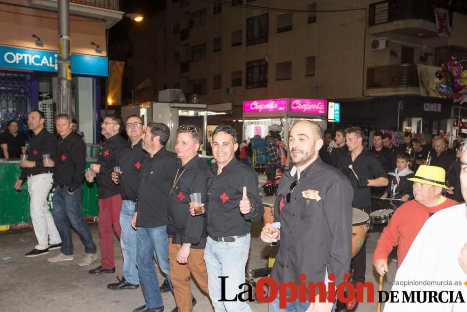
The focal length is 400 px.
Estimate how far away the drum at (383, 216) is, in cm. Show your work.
Endpoints: (369, 214), (393, 212)
True size ≈ 32.0 cm
Size in pixels = sqrt((393 - 369)^2 + (214 - 212)^2) = 24 px
Depth = focal length * true size / size in pixels = 400 * 32.0 / 24 = 533.3 cm
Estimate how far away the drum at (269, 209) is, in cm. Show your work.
Endpoints: (268, 196), (269, 223)
True size ≈ 33.7 cm
Size in pixels = sqrt((269 - 268)^2 + (223 - 196)^2) = 27 px
Depth = focal length * true size / size in pixels = 400 * 33.7 / 27 = 499.3 cm
